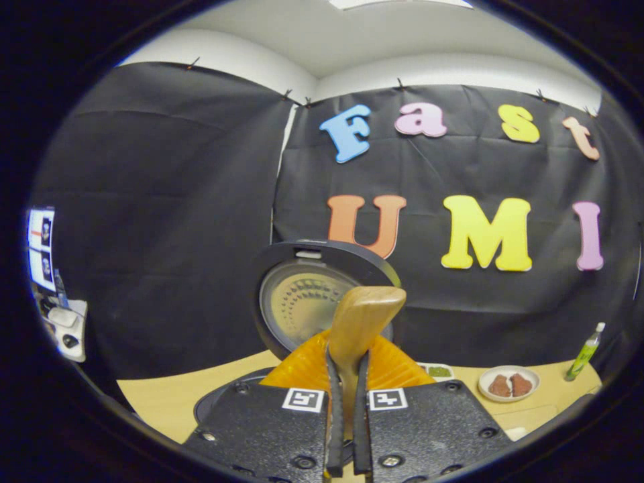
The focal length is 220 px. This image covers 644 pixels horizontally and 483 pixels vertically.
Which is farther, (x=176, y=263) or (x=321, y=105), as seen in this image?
(x=321, y=105)

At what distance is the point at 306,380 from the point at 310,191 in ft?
2.883

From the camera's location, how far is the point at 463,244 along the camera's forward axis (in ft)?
2.128

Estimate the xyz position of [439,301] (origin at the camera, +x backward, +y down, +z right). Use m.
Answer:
(-0.642, 0.238, 0.404)

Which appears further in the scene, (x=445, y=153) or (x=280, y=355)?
(x=445, y=153)

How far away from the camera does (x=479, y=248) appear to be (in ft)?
2.027

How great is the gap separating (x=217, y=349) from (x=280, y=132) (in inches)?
51.76

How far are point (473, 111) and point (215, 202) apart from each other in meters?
1.322

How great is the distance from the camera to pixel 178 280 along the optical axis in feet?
2.714

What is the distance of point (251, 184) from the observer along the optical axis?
95.0 centimetres

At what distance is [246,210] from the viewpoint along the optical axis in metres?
0.929

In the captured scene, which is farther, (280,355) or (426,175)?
(426,175)

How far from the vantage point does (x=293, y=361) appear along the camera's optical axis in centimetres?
9.5

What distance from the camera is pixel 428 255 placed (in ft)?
2.281

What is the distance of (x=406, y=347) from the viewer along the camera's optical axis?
0.655m

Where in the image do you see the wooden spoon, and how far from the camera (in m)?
[359, 322], 0.095 m

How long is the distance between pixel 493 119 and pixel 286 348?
121.9cm

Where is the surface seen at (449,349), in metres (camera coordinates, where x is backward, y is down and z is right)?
(-0.581, 0.442, 0.451)
